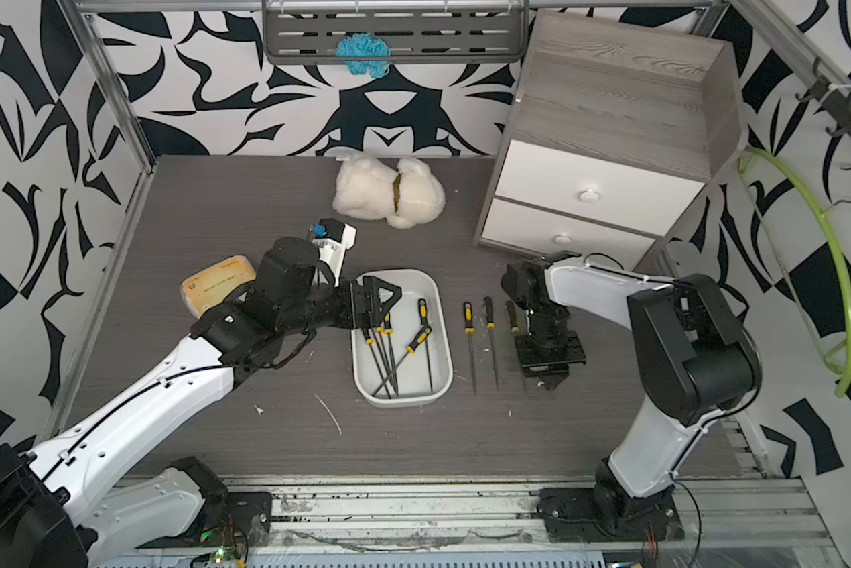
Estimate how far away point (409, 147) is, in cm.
126.0
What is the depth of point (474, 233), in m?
1.04
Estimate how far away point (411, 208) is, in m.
1.05
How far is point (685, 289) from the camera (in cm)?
54.7
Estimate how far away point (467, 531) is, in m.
0.74
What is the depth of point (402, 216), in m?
1.07
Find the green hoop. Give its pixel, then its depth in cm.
(847, 383), 65.4 cm
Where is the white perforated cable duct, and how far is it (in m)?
(541, 566), 0.719 m
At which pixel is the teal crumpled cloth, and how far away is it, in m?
(362, 53), 0.925 m
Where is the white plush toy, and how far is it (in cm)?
(407, 195), 105.0 cm
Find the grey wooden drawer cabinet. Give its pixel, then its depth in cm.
(614, 137), 82.3 cm
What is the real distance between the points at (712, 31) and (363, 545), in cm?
109.9
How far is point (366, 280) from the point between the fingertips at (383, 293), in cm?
9.0
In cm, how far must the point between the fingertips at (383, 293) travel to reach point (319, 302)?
14.0
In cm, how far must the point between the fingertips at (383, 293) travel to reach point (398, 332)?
21.6
